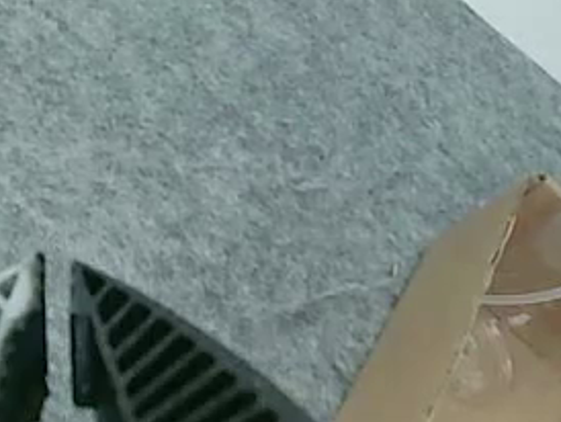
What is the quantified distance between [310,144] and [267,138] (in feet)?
0.063

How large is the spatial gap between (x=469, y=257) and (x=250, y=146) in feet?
0.257

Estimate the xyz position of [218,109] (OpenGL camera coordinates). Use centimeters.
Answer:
(-2.1, 3.4, -31.3)

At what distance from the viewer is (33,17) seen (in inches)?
11.19

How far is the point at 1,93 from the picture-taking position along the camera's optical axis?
0.261m

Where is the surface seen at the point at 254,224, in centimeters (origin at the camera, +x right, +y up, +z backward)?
(-0.8, -0.4, -29.6)

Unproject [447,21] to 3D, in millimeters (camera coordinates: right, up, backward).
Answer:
(76, 87, -436)

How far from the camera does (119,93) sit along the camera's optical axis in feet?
0.951

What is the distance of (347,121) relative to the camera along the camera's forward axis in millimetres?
353

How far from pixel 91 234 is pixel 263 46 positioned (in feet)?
0.401

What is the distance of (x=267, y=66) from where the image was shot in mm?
341

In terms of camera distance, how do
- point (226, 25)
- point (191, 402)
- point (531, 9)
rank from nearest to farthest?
point (191, 402) < point (226, 25) < point (531, 9)

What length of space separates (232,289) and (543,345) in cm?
12.2

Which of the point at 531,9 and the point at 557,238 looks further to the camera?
the point at 531,9

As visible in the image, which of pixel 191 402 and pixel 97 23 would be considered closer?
pixel 191 402

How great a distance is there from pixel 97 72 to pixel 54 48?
0.051ft

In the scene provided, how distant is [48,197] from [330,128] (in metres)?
0.127

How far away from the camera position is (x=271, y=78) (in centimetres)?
33.9

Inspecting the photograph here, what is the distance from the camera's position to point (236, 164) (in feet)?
1.002

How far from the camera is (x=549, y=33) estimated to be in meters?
0.457

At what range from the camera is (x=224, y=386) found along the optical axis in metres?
0.101

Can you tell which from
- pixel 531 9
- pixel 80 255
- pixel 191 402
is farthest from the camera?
pixel 531 9

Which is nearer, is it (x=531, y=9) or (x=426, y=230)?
(x=426, y=230)
